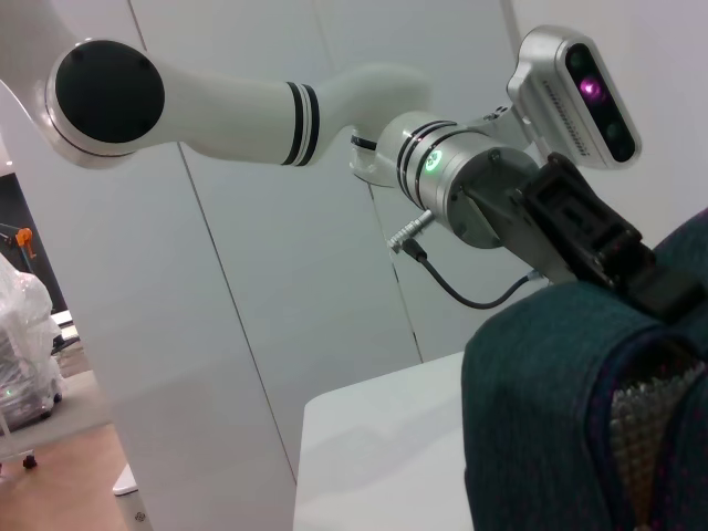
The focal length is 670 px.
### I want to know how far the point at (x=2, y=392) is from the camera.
3.91 meters

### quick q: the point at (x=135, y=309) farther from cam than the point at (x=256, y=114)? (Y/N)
Y

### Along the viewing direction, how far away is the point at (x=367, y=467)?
0.55 meters

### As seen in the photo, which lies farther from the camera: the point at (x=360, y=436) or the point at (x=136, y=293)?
the point at (x=136, y=293)

